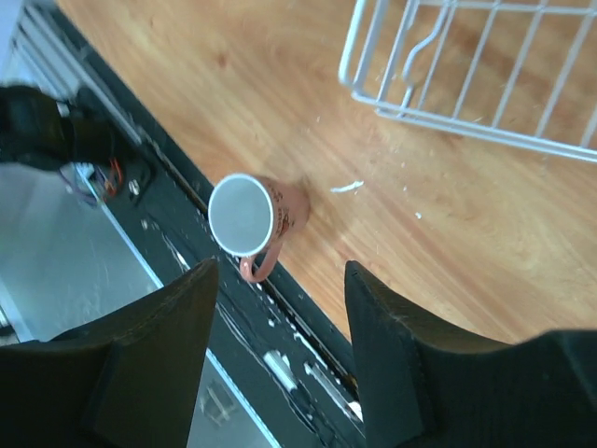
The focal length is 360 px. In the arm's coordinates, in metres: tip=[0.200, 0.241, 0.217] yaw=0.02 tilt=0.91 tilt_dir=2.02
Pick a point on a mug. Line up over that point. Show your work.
Mug: pixel (254, 210)
Spot straight below the gripper: (395, 231)
Error right in the picture ≈ -0.119 m
Error up in the picture ≈ 0.017 m
Picture right, in the arm's axes = (cos(yaw), sin(yaw)) = (cos(0.02), sin(0.02)) = (1.000, 0.020)
Picture up, in the arm's axes = (-sin(yaw), cos(yaw)) = (-0.020, 1.000)
Move = error right × picture right + error up × picture up = -0.119 × (1.000, 0.020) + 0.017 × (-0.020, 1.000) = (-0.119, 0.015) m
Goal = tip + move = (0.200, 0.241) + (-0.119, 0.015) = (0.081, 0.256) m
Length of the move = √((-0.119)² + 0.015²) = 0.120 m
Lined up already (within 0.02 m)? 0.120 ≥ 0.02, so no
